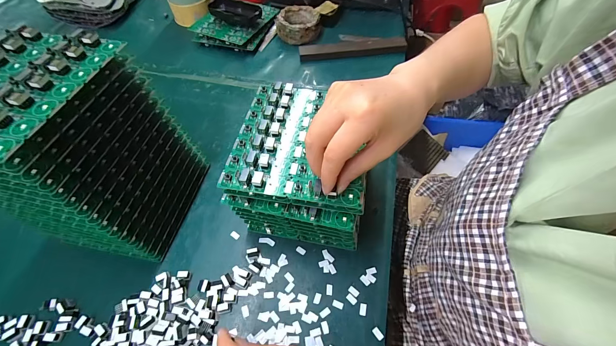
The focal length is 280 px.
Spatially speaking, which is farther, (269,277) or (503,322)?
(269,277)

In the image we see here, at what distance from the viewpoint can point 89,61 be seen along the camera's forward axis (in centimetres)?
25.3

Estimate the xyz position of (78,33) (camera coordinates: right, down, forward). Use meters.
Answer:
(-0.219, -0.133, 0.265)

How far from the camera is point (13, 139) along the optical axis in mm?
201

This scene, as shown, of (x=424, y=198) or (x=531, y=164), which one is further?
(x=424, y=198)

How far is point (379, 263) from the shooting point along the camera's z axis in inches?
12.71

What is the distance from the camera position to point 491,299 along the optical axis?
0.193 m

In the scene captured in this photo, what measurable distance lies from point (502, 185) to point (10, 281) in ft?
1.687

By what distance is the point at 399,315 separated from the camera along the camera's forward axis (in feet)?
1.273

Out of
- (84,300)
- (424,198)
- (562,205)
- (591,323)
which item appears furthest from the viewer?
(424,198)

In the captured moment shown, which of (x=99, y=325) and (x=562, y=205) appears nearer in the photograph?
(x=562, y=205)

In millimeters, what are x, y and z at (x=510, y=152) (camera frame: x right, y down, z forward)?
(161, -16, 221)

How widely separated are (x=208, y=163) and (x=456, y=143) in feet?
3.591

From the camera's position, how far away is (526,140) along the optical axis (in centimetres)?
21.2

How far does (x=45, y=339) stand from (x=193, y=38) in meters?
0.532

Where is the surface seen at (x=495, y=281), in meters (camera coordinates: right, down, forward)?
(0.132, 0.076, 0.195)

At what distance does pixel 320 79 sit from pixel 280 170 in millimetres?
299

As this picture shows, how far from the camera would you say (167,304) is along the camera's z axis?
0.296 m

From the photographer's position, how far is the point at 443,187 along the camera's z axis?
1.636 ft

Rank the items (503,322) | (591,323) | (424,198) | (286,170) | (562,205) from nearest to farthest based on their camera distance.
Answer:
(591,323) < (562,205) < (503,322) < (286,170) < (424,198)

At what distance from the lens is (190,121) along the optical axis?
0.454 meters

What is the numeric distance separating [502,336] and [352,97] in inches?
7.66

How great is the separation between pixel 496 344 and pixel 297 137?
0.775ft
